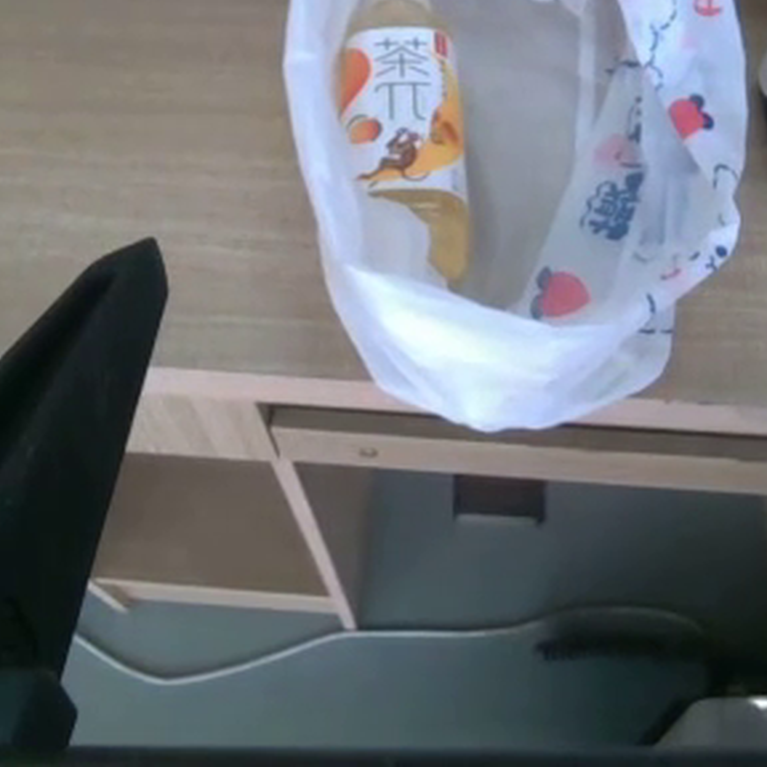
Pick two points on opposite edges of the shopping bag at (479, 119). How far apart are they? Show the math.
Real size ≈ 21.2 cm
Edges: (291, 119), (747, 119)
Size in pixels = 747 - 291 = 456 px
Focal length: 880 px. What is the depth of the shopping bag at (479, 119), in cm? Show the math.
Distance from the camera = focal length * real size / size in pixels = 880 * 21.2 / 456 = 40.9 cm
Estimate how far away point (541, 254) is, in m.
0.440
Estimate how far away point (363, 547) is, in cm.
104.7
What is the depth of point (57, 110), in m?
0.506
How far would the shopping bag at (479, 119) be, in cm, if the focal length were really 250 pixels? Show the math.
Distance from the camera = focal length * real size / size in pixels = 250 * 21.2 / 456 = 11.6 cm
